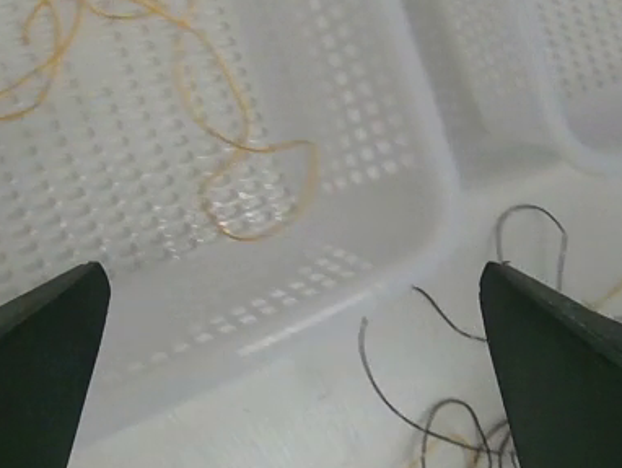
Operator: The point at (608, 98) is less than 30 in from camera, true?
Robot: yes
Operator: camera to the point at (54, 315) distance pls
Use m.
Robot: 0.119 m or so.
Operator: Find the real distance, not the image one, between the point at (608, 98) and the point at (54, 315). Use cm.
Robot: roughly 45.6 cm
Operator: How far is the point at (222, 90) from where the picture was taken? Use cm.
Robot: Somewhere near 36.9 cm.
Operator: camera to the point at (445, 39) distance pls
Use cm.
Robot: About 42.2 cm from the camera.
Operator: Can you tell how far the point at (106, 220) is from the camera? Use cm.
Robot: Close to 34.4 cm.
